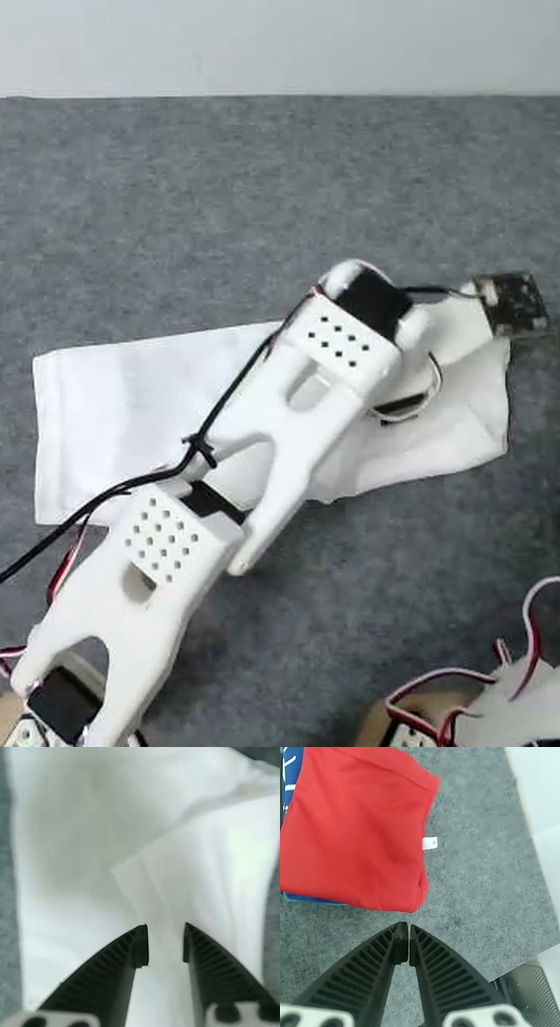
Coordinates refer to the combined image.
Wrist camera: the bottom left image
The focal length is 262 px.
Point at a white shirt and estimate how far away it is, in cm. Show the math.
Pixel: (153, 834)
Opposite edges: (16, 887), (268, 887)
Size in pixels = 268 - 16 = 252 px
Real size ~ 14.8 cm
Distance = focal length * real size / size in pixels = 262 * 14.8 / 252 = 15.4 cm
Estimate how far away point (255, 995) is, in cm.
8.2
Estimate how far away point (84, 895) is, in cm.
15.8
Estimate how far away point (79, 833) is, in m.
0.149
